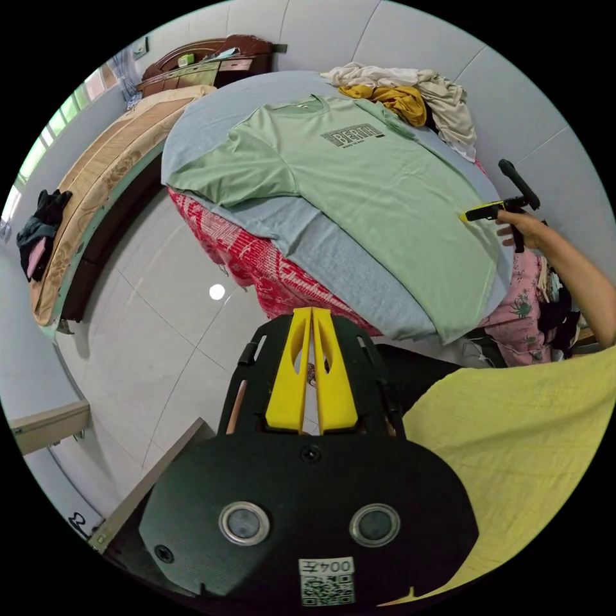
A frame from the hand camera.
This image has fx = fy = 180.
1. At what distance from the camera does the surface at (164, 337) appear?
about 90.9 centimeters
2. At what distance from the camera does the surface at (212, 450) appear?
about 4.3 centimeters
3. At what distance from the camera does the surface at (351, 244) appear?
about 26.7 centimeters
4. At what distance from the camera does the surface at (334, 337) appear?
about 9.7 centimeters
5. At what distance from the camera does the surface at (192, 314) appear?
about 95.5 centimeters
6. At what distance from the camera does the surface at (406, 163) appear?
about 32.2 centimeters
